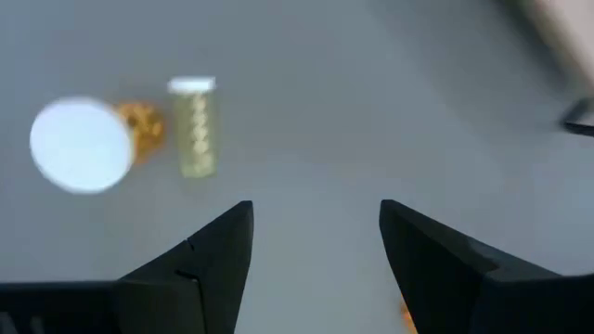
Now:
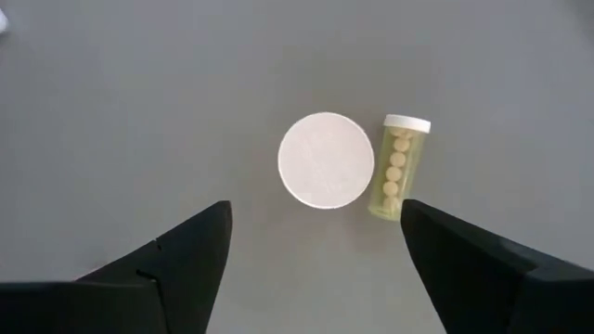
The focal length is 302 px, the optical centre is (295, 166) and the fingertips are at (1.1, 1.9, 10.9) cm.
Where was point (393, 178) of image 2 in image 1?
[199, 137]
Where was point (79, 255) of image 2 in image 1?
out of view
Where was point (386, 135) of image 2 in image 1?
[178, 101]
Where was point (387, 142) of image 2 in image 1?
[182, 106]
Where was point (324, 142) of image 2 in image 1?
[76, 128]
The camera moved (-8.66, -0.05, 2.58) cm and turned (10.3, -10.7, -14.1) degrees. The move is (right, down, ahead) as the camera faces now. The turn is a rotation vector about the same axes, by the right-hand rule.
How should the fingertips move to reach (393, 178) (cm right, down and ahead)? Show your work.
Match in image 1: (199, 137)
Lens distortion: small
With the camera's turn undone = (199, 137) rotated by (-10.3, 10.7, 14.1) degrees = (261, 176)
Disparity in x = 261 - 393 = -132 px
Pixels from centre = 261 - 295 = -34 px
Depth = (focal length * move right - pixels from centre * move ahead) / disparity = (302 * (-8.66) - (-34) * 2.58) / (-132) = (-2615.32 - (-87.72)) / (-132) = -2527.6 / (-132) = 19.1 cm
Right of the camera = (x - centre x) * depth / focal length = (393 - 295) * 19.1 / 302 = 6.2 cm
Down from the camera = (y - centre y) * depth / focal length = (178 - 166) * 19.1 / 302 = 0.8 cm
Offset = (right, down, depth) - fingertips = (6.2, 0.8, 19.1) - (1.1, 1.9, 10.9) = (5.1, -1.1, 8.2) cm
If I closed now, would that point be between the fingertips? no
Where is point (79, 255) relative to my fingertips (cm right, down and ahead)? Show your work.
Match in image 1: out of view, so can't triangulate
Depth by eye ≈ 23.3 cm
Right of the camera ≈ -16.9 cm
Down from the camera ≈ 7.0 cm
Offset = (right, down, depth) - fingertips = (-16.9, 7.0, 23.3) - (1.1, 1.9, 10.9) = (-18.0, 5.1, 12.4) cm
If I closed now, would that point be between the fingertips? no
